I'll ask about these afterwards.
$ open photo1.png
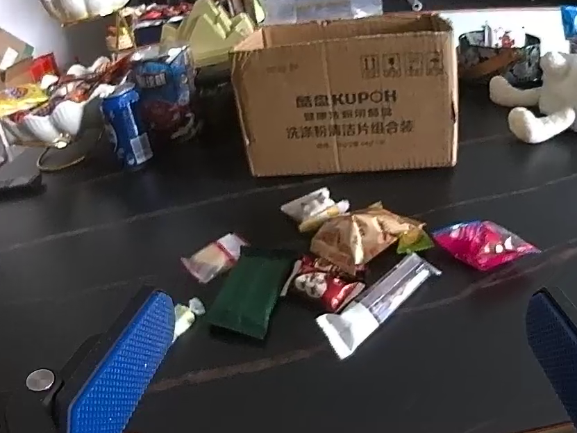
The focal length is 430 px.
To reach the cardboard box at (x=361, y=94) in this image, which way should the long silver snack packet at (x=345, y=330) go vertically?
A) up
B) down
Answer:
A
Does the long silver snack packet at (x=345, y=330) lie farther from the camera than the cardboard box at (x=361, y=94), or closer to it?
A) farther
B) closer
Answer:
B
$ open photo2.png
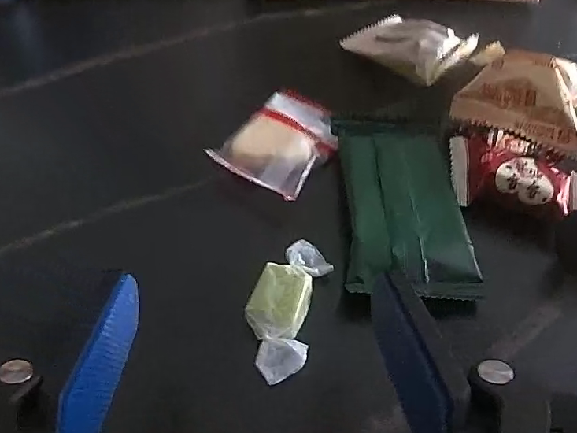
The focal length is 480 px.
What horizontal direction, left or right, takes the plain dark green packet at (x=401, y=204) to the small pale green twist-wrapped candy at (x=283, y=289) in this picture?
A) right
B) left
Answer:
B
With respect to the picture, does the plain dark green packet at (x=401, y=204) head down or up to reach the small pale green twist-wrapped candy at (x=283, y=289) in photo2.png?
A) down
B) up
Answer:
A
